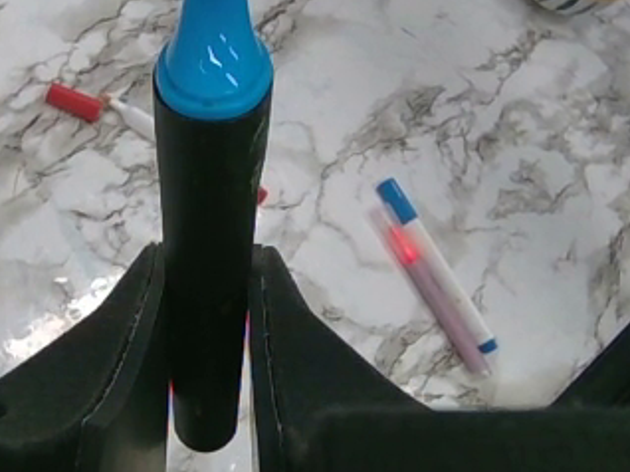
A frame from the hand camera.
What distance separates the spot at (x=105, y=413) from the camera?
7.3 cm.
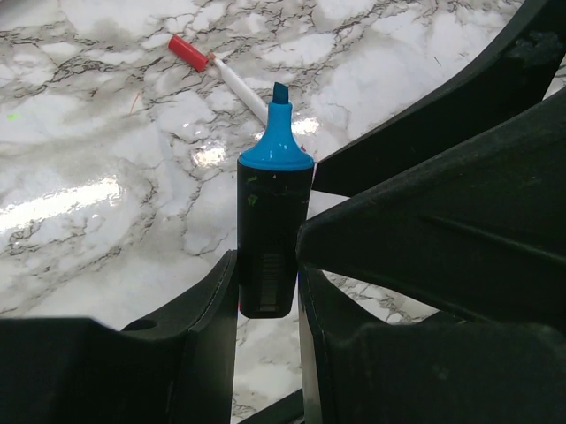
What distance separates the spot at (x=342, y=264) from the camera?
9.8 cm.
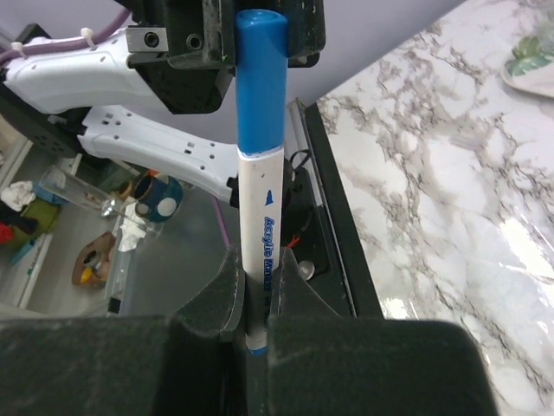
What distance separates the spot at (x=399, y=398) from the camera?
2.9 cm.
